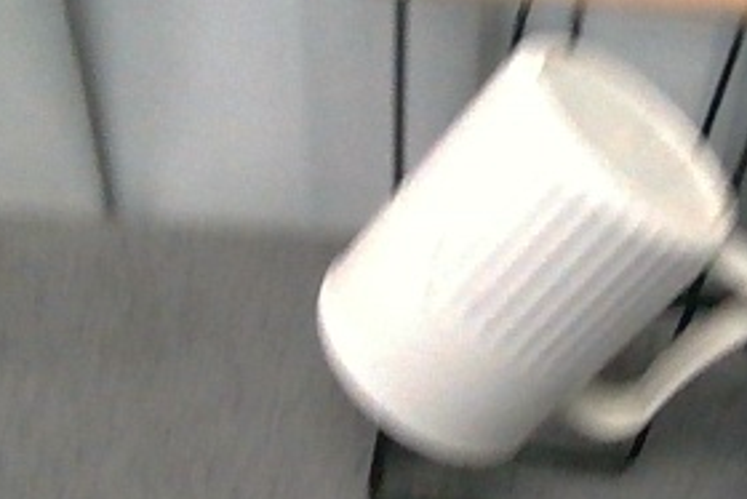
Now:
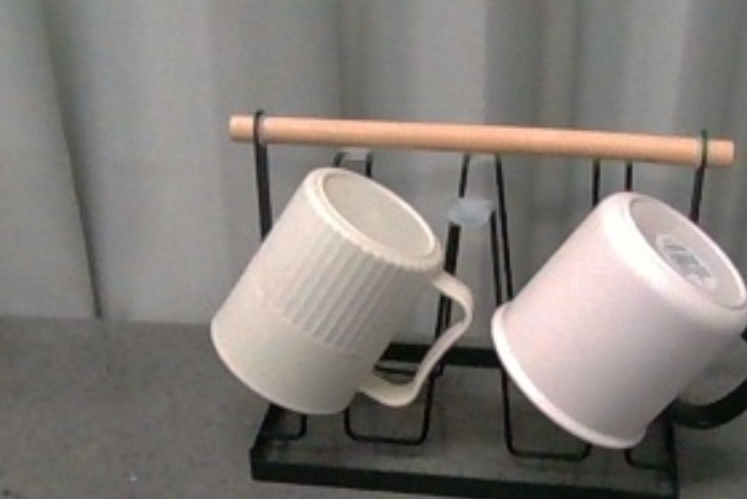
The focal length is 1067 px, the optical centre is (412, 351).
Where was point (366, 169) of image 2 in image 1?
[574, 23]
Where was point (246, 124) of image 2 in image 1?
out of view
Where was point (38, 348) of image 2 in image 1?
[26, 263]
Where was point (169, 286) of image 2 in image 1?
[215, 167]
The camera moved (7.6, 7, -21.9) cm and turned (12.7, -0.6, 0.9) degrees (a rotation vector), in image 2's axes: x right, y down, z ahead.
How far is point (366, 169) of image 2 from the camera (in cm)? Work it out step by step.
In image 1: (574, 23)
Lens distortion: small
Without the rotation = (574, 23) rotated by (-12.7, 0.6, -0.9) degrees = (575, 266)
Disparity in x = 575 - 366 = 209 px
Pixels from centre = 575 - 412 = 163 px
Depth = (focal length * move right - pixels from centre * move ahead) / disparity = (1067 * 7.6 - 163 * (-21.9)) / 209 = (8109.2 - (-3569.7)) / 209 = 11678.9 / 209 = 55.9 cm
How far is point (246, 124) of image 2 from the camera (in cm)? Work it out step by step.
In image 1: out of view, so can't triangulate
Estimated depth: about 53.1 cm
